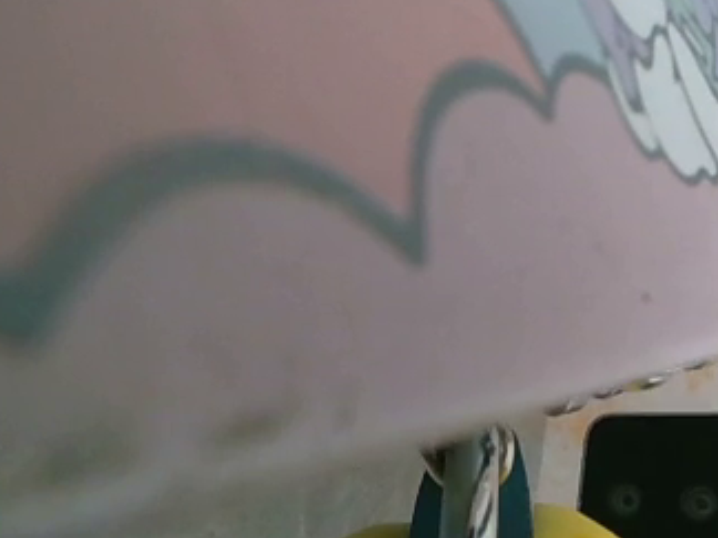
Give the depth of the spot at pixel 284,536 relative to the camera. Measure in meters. Around 0.270 m.
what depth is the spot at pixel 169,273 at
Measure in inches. Around 2.0 in.
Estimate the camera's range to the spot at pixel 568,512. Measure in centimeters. Around 8.6 cm.
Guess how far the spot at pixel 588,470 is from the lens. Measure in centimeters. Around 20.6 cm.
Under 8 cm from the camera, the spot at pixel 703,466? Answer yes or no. No.
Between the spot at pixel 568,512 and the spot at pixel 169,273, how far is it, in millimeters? Around 54 mm.
